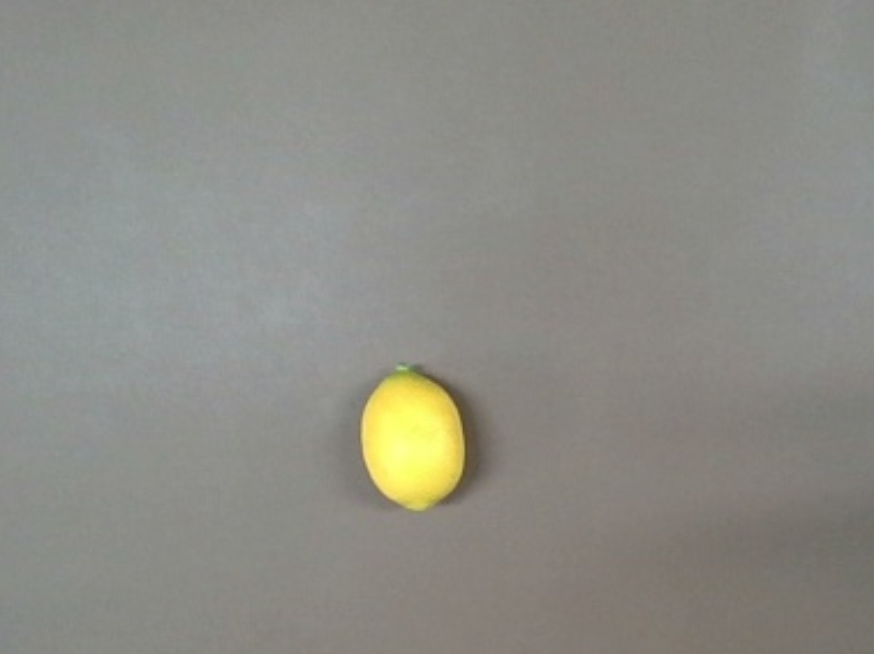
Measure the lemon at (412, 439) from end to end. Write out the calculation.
Real span ~ 8.8 cm
Edges: (412, 368), (412, 509)
Span in the image = 509 - 368 = 141 px
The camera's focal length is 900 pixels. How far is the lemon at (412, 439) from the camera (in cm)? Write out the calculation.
Depth = focal length * real span / span in the image = 900 * 8.8 / 141 = 56.2 cm
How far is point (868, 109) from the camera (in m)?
0.567
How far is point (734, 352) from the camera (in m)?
0.587
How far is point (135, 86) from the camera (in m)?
0.550
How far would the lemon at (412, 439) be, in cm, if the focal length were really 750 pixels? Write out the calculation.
Depth = focal length * real span / span in the image = 750 * 8.8 / 141 = 46.8 cm
